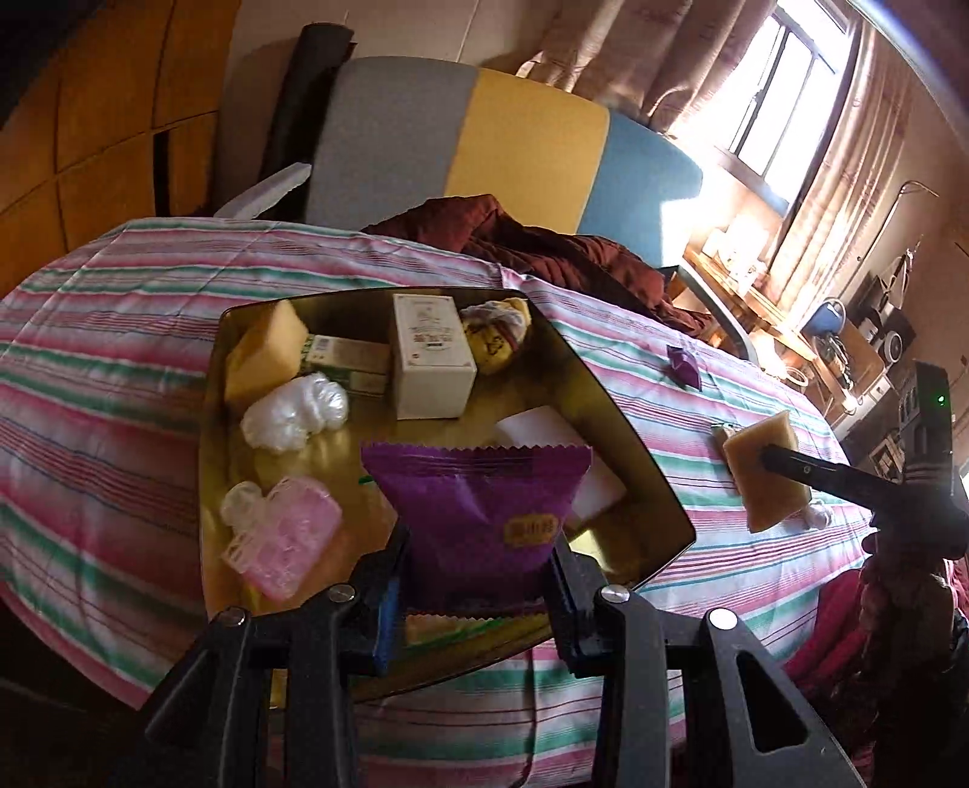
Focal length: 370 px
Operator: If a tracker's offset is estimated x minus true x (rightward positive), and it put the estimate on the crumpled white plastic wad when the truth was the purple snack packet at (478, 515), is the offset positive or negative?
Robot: Negative
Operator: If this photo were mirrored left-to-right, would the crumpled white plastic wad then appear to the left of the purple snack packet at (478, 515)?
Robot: No
